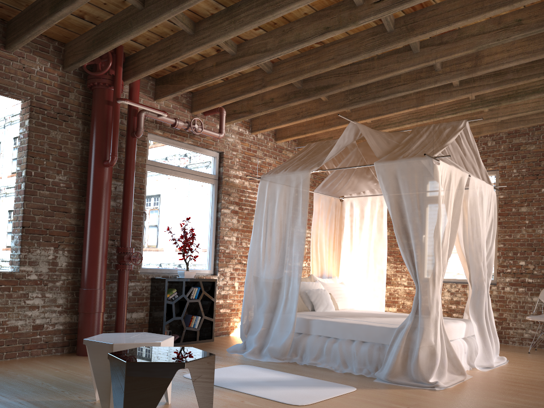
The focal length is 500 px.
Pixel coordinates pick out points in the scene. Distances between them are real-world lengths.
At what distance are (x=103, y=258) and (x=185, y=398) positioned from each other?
2.34 metres

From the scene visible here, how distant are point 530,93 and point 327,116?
281 cm

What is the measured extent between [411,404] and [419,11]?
11.8ft

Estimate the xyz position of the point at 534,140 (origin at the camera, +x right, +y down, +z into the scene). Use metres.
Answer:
(3.91, -0.95, 7.33)

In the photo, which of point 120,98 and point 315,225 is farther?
point 315,225

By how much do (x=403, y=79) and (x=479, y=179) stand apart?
162cm

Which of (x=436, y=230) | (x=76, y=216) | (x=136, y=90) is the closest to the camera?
(x=436, y=230)

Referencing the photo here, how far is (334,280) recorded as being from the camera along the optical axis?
23.3ft

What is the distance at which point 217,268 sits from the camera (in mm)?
7242

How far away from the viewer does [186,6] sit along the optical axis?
444 cm

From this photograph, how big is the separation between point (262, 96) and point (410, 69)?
219 cm

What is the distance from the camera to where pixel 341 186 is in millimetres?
6940

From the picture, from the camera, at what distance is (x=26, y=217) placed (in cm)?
532

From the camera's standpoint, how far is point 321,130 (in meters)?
7.73

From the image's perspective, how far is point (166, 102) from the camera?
6.75m

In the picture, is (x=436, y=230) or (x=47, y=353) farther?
(x=47, y=353)

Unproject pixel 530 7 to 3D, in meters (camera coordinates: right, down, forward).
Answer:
(2.44, -1.86, 4.76)

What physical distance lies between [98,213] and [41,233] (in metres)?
0.59

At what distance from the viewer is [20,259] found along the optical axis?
5.24 m

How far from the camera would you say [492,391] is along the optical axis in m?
4.18

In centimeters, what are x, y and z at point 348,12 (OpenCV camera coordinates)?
(70, -175, 471)

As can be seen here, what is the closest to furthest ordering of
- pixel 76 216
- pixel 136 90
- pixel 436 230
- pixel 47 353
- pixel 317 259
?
pixel 436 230, pixel 47 353, pixel 76 216, pixel 136 90, pixel 317 259

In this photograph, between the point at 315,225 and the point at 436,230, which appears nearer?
the point at 436,230
